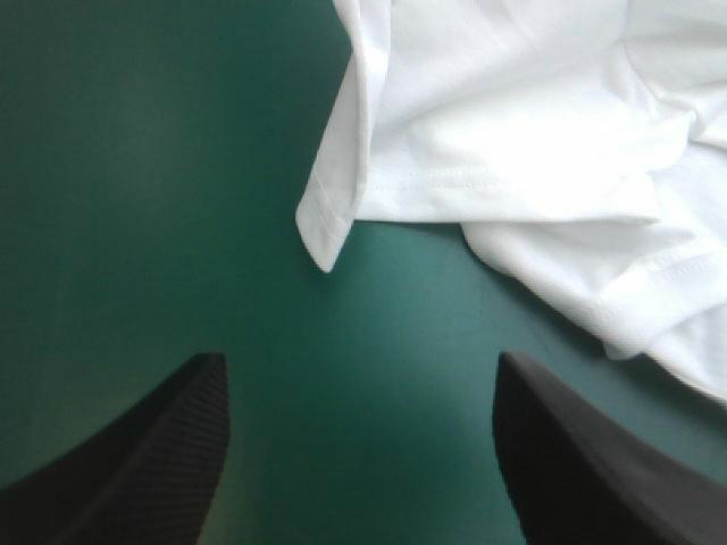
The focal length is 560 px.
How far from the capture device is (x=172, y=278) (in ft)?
0.76

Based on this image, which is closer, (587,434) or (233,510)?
(587,434)

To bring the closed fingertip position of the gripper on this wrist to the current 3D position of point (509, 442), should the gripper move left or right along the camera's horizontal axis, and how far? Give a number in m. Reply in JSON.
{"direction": "right", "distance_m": 0.027}

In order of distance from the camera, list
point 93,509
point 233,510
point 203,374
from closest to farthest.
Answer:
point 93,509 → point 203,374 → point 233,510

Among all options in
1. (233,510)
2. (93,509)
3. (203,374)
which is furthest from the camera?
(233,510)

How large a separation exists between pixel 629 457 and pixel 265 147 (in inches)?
7.78

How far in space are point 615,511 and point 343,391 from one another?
154 millimetres

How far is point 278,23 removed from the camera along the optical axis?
0.26 m

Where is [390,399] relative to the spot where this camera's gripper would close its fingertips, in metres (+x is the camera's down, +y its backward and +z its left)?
(0.028, -0.094, -0.010)

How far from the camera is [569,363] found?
21.6cm

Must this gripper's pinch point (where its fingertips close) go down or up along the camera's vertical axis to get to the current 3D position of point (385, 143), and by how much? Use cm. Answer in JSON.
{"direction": "up", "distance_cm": 7.5}

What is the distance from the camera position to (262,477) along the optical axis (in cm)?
20.9

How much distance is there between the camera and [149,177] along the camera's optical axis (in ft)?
0.80

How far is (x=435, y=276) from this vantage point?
226 millimetres

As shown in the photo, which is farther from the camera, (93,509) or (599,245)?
(599,245)

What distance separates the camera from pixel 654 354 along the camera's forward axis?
213 mm

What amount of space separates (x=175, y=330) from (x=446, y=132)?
0.456ft

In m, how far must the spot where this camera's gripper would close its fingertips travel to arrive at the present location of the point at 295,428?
0.10

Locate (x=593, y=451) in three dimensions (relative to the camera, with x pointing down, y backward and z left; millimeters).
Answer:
(29, -79, -33)

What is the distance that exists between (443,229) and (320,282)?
0.06 m

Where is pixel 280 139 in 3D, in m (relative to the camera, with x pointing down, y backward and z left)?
(-0.046, -0.245, 0.034)

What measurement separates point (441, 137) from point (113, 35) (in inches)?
6.26

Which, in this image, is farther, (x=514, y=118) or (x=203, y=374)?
(x=514, y=118)

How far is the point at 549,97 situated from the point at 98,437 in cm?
21.8

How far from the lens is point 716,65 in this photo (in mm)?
235

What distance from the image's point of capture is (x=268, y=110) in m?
0.25

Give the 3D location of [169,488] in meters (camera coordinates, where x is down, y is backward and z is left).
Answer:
(0.038, -0.088, 0.029)
